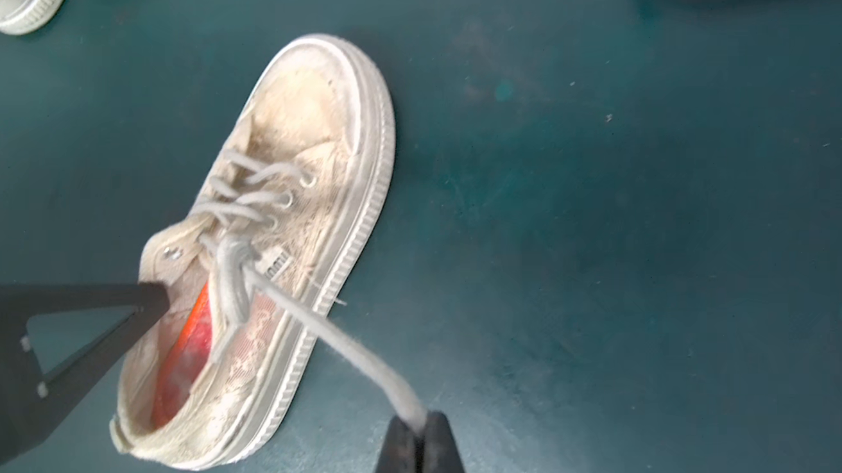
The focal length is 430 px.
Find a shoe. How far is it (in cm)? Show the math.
Location: (272, 234)
Endpoints: (179, 223), (337, 291)
Apparent size = sqrt((337 - 179)**2 + (291 - 223)**2) = 172 px
Physical size ~ 9.7 cm
Distance = focal length * physical size / apparent size = 430 * 9.7 / 172 = 24.2 cm
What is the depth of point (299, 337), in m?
0.25
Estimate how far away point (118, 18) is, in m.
0.39
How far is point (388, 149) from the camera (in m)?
0.27
